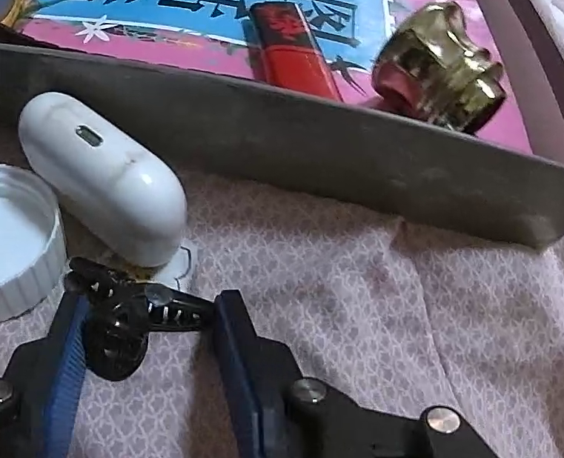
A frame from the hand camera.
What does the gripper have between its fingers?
A small black claw clip
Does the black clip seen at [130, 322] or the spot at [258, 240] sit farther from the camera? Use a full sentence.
Of the black clip seen at [130, 322] and the spot at [258, 240], the one sitting further away is the spot at [258, 240].
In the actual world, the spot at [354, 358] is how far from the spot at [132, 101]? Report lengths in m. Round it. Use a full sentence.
From the spot at [354, 358] to the spot at [132, 101] it is 0.09 m.
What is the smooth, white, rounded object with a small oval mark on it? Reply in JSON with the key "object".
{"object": "white case, like one for earbuds"}
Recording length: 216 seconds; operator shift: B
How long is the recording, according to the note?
216 seconds
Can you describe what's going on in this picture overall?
A two-fingered gripper is at work over a pale, patterned cloth, with a shiny black clip between its fingers. A white rounded case and a ribbed white lid lie nearby. Behind them is a grey-edged tray or box with a colourful pink and blue base, holding a red and black item and a shiny gold-coloured object.
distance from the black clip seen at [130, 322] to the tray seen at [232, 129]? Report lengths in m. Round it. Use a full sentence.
A straight line from the black clip seen at [130, 322] to the tray seen at [232, 129] would be 0.06 m long.
